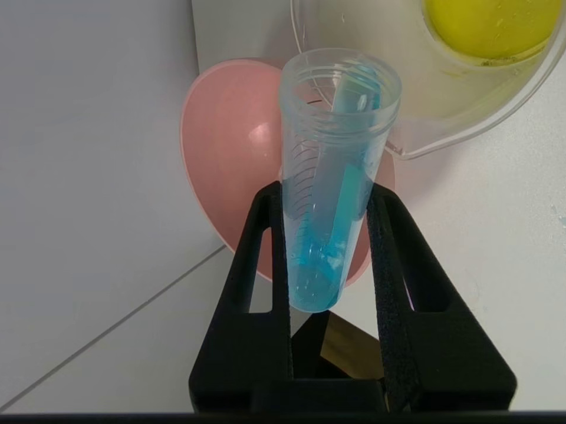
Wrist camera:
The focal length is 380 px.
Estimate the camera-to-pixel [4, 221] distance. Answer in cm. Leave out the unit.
25.5
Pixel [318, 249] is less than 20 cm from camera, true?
Yes
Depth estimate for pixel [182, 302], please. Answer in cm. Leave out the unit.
44.3
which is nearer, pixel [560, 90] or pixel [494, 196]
pixel [560, 90]
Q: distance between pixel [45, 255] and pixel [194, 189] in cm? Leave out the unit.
12.2
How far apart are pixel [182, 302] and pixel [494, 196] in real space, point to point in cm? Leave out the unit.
34.7
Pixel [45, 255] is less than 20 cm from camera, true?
No
